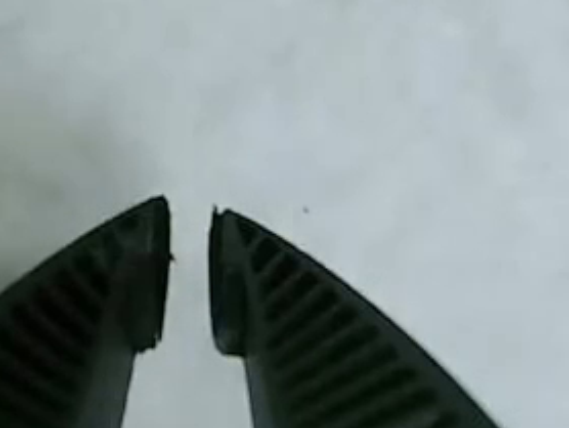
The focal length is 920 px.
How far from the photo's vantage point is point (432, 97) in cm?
16.9

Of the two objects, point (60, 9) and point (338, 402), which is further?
point (60, 9)

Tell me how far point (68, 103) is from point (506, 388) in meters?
0.093

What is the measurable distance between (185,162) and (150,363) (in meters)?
0.035

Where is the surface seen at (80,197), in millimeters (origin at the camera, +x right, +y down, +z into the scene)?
(-34, -3, 154)

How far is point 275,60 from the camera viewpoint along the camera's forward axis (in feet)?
0.529

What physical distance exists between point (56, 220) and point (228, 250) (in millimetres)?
38

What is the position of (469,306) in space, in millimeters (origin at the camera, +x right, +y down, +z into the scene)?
(34, 17, 171)

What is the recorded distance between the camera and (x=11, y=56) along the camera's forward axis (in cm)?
15.0

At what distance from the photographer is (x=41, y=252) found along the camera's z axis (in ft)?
0.504

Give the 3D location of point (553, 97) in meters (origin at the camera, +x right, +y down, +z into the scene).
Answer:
(0.050, -0.022, 0.174)

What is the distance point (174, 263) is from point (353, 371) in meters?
0.062

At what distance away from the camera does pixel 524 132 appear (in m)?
0.173

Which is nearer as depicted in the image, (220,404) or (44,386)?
(44,386)

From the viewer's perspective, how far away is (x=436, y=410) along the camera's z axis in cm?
10.0

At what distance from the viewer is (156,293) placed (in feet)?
0.419

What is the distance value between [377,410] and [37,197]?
0.076m

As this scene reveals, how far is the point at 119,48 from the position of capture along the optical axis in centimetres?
15.5

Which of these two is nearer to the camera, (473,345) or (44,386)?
(44,386)

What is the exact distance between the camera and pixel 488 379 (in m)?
0.171
